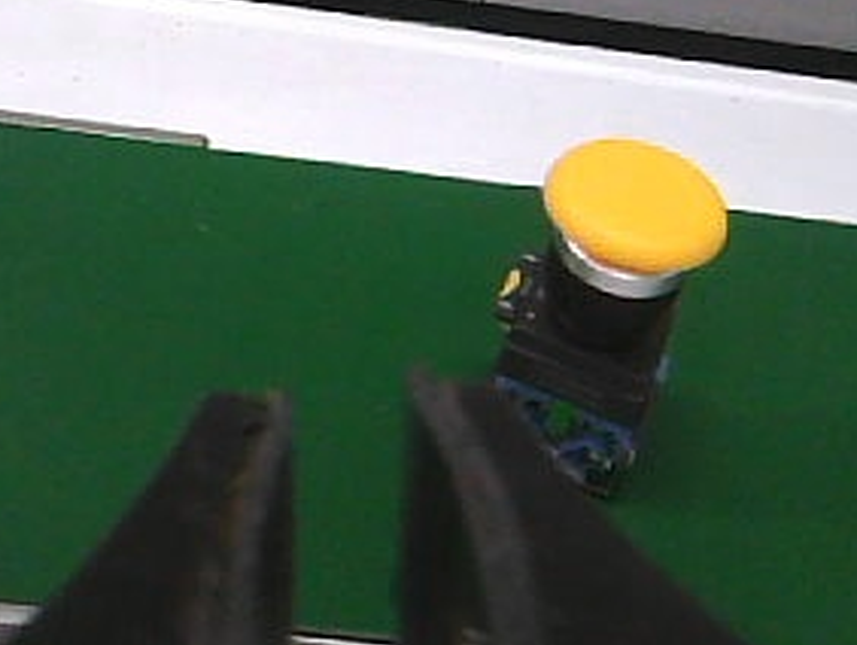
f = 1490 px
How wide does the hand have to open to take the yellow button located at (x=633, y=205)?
Probably around 3.8cm.
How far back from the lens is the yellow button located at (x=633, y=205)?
Looks like 31.3cm.
